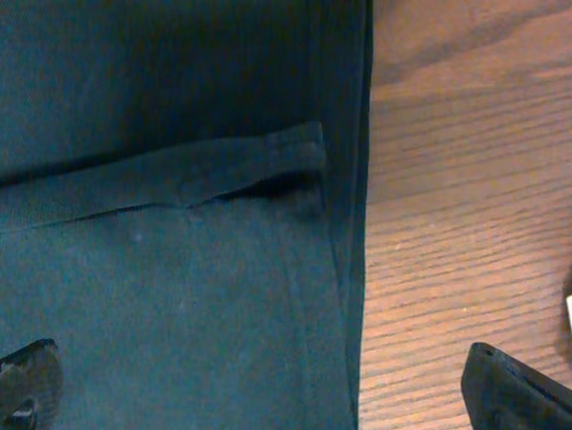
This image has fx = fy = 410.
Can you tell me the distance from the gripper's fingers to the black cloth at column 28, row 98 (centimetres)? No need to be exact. 12 cm, roughly.
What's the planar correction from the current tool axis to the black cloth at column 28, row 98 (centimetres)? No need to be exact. Shift 8 cm to the left and 5 cm up.
